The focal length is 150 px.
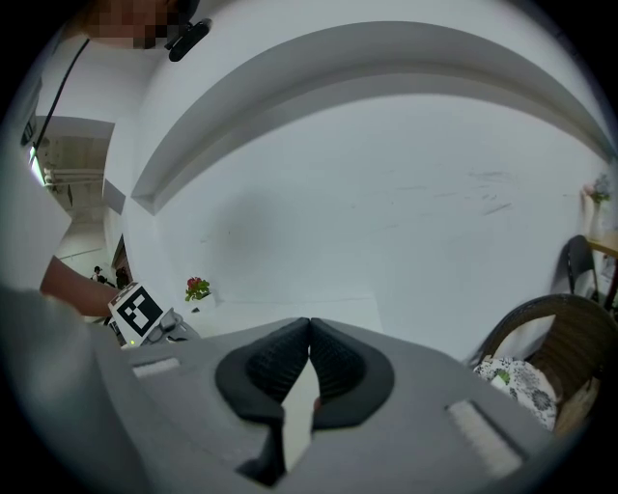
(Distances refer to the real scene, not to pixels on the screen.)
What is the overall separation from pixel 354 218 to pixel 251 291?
0.450 meters

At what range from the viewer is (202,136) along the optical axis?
1.487 feet

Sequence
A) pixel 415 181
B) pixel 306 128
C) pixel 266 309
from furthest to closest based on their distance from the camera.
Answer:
pixel 266 309 → pixel 306 128 → pixel 415 181

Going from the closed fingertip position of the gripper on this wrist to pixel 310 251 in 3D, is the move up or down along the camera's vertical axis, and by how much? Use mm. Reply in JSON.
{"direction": "up", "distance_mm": 39}

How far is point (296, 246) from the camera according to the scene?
1.430 ft

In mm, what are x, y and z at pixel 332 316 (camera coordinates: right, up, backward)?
(60, -186, -361)

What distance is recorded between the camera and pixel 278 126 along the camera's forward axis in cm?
38.5

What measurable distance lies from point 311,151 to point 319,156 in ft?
0.095

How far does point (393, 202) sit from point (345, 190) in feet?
0.428

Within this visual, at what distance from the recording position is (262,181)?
434mm

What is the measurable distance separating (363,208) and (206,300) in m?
0.670

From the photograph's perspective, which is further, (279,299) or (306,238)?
(279,299)

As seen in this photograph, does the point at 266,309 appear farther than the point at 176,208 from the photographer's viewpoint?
No

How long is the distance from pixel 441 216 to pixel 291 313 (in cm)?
51.4

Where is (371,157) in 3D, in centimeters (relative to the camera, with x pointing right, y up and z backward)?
(16.2, 23.6, -33.3)

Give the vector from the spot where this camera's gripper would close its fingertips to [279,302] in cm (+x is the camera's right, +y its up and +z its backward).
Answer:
(-10.1, -14.6, -38.7)

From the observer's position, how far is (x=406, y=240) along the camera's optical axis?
0.346 meters

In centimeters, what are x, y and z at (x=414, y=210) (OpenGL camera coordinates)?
(27.2, 9.4, -32.6)

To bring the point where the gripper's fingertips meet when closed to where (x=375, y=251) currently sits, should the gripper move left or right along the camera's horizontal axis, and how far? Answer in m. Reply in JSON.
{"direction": "right", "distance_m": 0.183}

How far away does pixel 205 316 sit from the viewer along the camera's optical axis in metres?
0.482

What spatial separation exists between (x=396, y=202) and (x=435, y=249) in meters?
0.172

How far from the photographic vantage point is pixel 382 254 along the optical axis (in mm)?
369

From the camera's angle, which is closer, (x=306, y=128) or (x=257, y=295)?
(x=306, y=128)

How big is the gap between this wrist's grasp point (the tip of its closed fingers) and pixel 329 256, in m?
0.313

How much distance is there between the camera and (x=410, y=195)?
0.322m

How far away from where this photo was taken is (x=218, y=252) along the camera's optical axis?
1.780 ft

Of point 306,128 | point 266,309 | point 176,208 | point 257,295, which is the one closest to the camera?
point 306,128
